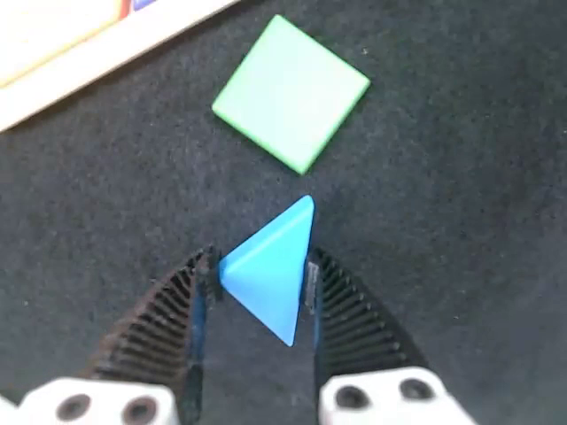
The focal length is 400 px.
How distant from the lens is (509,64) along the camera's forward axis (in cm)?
15.7

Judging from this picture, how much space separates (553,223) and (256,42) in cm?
15.8

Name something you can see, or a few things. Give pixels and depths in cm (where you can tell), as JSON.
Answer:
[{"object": "green square", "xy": [291, 93], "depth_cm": 14.6}, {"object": "light blue triangle", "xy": [270, 262]}]

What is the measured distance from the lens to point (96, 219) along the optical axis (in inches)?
6.57

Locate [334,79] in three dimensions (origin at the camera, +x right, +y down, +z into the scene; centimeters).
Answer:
(2.0, -4.6, 14.5)

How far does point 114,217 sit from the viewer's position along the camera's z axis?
0.17 metres

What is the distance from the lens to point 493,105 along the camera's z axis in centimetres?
16.3

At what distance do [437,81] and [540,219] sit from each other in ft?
0.28

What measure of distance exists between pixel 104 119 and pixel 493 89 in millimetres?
152

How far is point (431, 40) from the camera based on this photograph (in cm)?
15.1

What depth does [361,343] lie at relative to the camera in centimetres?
9.1

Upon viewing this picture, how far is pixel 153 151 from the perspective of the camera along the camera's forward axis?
15.8 cm

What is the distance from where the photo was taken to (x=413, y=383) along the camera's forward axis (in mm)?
78

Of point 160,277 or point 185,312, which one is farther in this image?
point 160,277

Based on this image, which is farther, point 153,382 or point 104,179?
point 104,179

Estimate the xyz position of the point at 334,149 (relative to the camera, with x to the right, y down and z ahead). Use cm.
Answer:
(2.3, -2.4, 16.4)

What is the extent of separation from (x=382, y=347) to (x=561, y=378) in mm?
215
